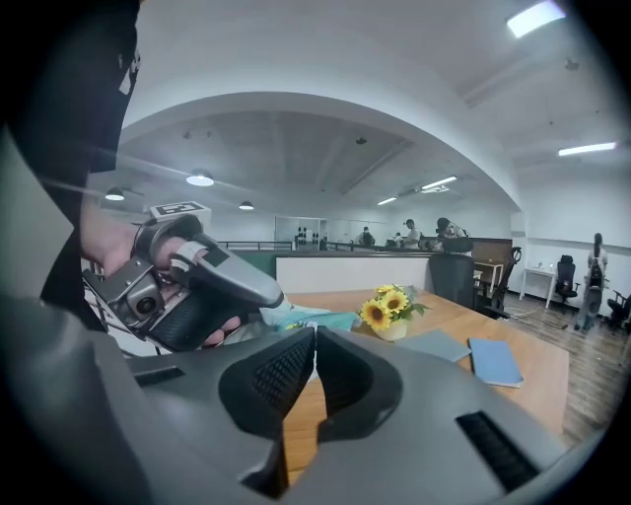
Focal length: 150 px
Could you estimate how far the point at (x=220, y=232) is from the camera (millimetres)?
4011 mm
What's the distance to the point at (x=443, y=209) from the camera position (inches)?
149.9 in
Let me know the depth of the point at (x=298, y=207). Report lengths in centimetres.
439.6 cm
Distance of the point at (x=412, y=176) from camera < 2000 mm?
nope
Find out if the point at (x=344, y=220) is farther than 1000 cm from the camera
nope
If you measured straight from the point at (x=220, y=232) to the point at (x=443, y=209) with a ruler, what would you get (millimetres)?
6977 mm
